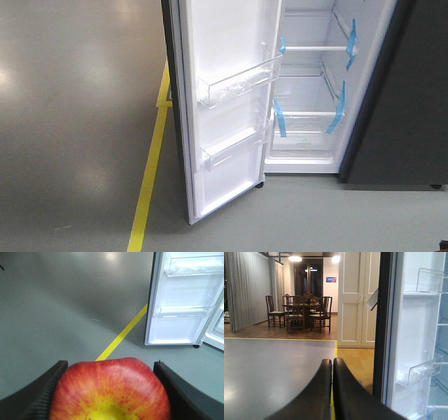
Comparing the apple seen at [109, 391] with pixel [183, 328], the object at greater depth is pixel [183, 328].
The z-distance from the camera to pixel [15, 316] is six feet.
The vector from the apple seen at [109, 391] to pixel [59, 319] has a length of five feet.
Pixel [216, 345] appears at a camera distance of four feet.
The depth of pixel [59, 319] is five feet.
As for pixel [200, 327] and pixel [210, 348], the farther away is pixel [210, 348].
